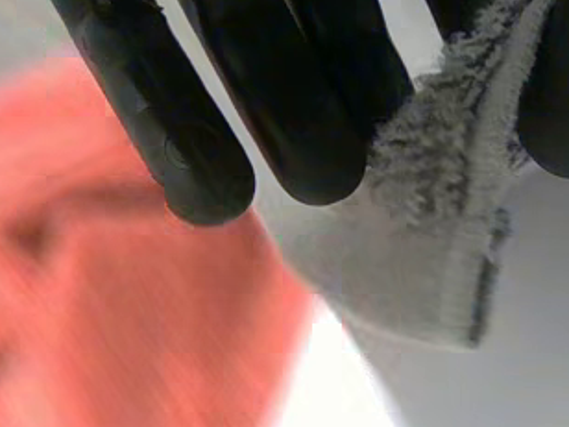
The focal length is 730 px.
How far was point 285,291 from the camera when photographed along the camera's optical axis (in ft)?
0.988

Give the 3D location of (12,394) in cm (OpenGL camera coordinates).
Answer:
(-9.2, -6.2, -26.7)

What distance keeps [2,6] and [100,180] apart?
412 mm

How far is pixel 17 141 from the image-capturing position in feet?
1.079

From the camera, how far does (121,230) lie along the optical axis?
0.300m

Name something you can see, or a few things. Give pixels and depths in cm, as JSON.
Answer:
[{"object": "orange cloth", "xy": [12, 372], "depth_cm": 27.1}]

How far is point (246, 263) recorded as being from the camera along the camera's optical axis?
1.032 ft

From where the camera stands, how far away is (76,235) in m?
0.289

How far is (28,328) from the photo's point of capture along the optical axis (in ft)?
0.880

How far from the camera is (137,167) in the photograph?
0.324 meters

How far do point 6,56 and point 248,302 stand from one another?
0.470 m

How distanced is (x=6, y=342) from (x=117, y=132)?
0.099 m

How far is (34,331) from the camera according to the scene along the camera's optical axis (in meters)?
0.263

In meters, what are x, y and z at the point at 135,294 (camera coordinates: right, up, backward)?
(-0.054, -0.030, -0.281)

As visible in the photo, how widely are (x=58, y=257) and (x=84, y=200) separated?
0.037 metres
